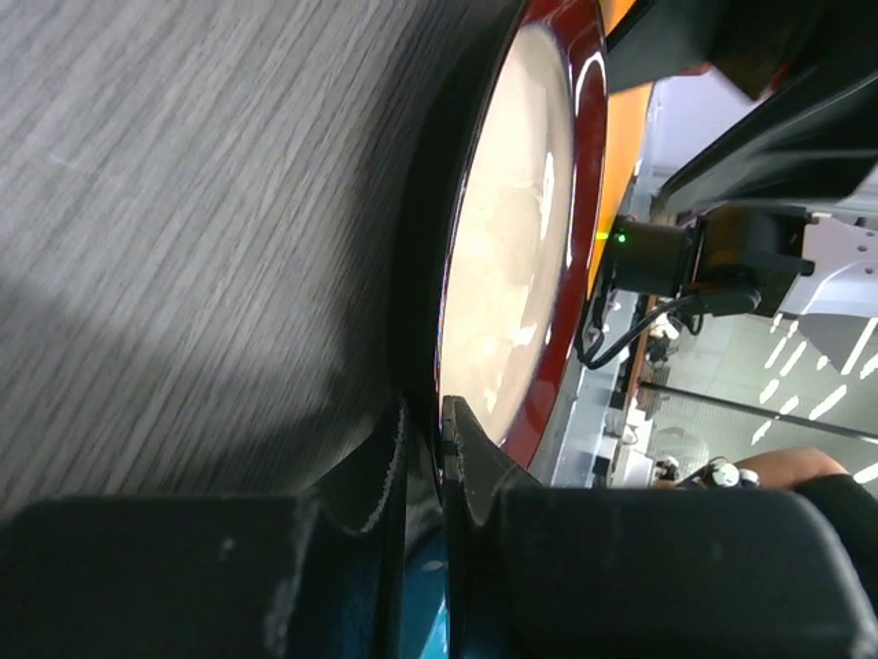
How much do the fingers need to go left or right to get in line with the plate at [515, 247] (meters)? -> 0.034 meters to the right, more or less.
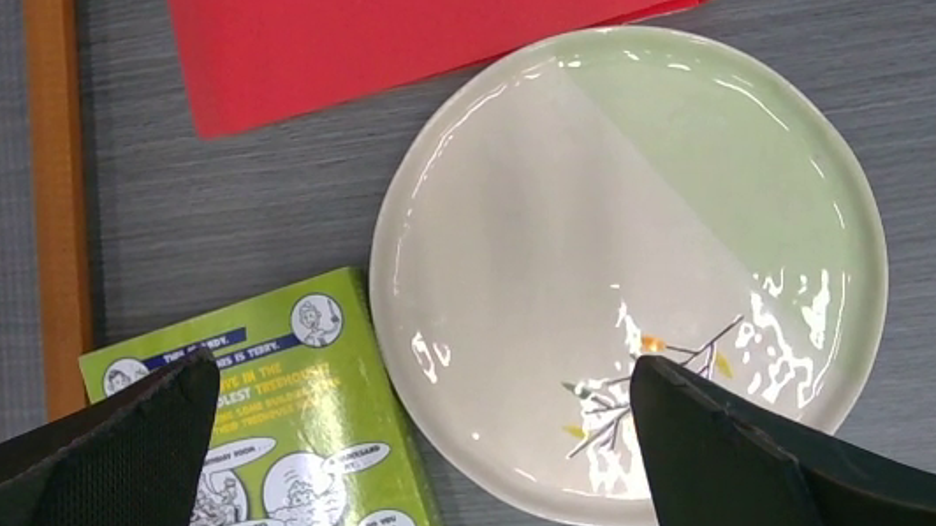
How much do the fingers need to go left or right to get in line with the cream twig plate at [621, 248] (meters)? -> 0.079 meters to the right, more or less.
